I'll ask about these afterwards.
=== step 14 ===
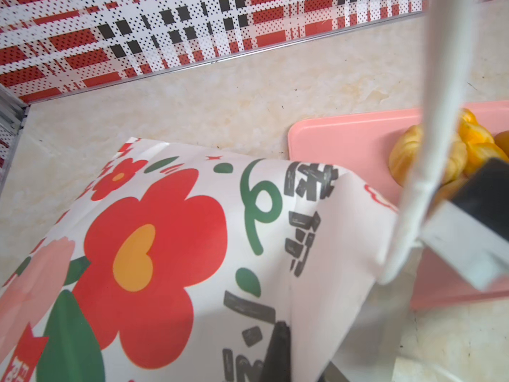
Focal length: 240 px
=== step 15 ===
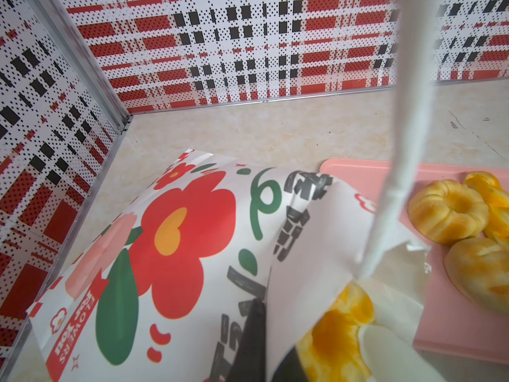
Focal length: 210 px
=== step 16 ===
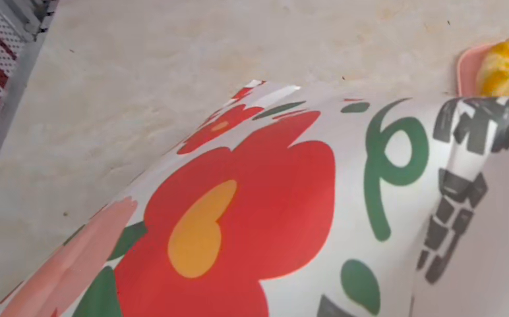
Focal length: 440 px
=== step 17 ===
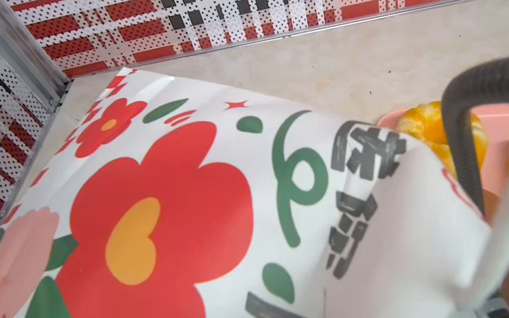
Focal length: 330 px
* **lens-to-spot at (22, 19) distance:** 57.0 cm
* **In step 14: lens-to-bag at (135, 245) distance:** 14.1 cm
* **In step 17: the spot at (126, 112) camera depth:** 20.9 cm
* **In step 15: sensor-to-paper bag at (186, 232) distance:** 12.8 cm
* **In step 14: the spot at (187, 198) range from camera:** 14.7 cm
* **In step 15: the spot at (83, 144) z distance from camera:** 48.7 cm
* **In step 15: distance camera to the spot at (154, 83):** 54.9 cm
